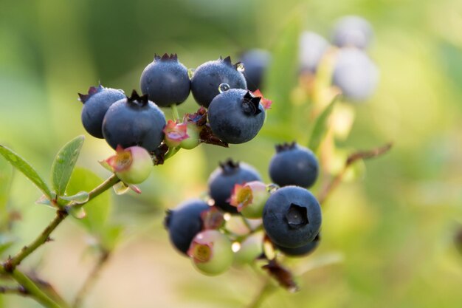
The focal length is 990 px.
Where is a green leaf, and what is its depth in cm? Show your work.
Location: (284, 68)
Edges: (276, 116), (294, 14)
Size in the image = sqrt((294 - 276)^2 + (116 - 14)^2) = 104 px
True size: about 3.1 cm
Depth = focal length * true size / size in the image = 990 * 3.1 / 104 = 29.5 cm
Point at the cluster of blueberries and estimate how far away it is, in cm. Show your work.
Location: (176, 134)
Edges: (88, 132), (260, 94)
Size in the image = sqrt((260 - 88)^2 + (132 - 94)^2) = 176 px
True size: about 3.8 cm
Depth = focal length * true size / size in the image = 990 * 3.8 / 176 = 21.4 cm
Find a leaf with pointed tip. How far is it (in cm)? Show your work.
Location: (93, 205)
Edges: (77, 167), (101, 231)
Size in the image = sqrt((101 - 77)^2 + (231 - 167)^2) = 68 px
True size: about 1.8 cm
Depth = focal length * true size / size in the image = 990 * 1.8 / 68 = 26.2 cm
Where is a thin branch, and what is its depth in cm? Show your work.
Location: (347, 165)
Edges: (317, 198), (390, 142)
Size in the image = sqrt((390 - 317)^2 + (198 - 142)^2) = 92 px
True size: about 2.5 cm
Depth = focal length * true size / size in the image = 990 * 2.5 / 92 = 26.9 cm
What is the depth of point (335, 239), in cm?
35.1
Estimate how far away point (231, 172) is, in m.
0.243
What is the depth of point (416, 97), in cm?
39.1
